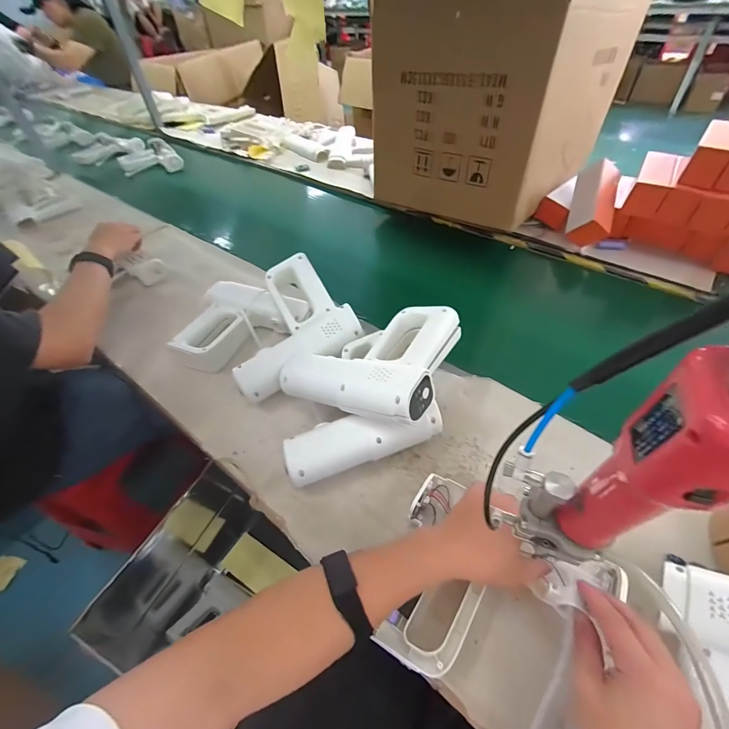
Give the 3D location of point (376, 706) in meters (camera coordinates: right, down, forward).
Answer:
(0.016, 0.433, 0.447)

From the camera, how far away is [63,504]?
0.904 m

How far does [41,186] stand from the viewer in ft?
4.148

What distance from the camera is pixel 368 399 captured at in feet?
1.372

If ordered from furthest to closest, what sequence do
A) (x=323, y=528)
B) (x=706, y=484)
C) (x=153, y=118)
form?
1. (x=153, y=118)
2. (x=323, y=528)
3. (x=706, y=484)

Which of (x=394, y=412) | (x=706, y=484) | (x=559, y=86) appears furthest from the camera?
(x=559, y=86)

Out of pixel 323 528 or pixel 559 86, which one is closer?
pixel 323 528

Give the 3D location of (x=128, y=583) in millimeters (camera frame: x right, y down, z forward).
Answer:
(-571, 529, 854)

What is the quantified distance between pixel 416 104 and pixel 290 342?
1.864 ft

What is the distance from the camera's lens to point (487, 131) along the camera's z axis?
674mm

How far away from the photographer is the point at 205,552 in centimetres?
99.6

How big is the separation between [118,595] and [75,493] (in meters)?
0.272

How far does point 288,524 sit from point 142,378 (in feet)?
1.265

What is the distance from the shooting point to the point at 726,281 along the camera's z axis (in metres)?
0.680

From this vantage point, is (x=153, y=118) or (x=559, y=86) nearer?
(x=559, y=86)

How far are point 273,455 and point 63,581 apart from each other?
1.078m

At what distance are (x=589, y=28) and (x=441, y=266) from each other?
1.759ft

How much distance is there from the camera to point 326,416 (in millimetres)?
542

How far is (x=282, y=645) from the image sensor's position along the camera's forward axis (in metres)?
0.305

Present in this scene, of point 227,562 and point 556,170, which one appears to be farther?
point 227,562

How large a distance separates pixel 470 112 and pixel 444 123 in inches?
2.38

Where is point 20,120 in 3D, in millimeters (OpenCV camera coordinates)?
(-1727, -1224, 1768)

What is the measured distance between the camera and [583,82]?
2.250ft
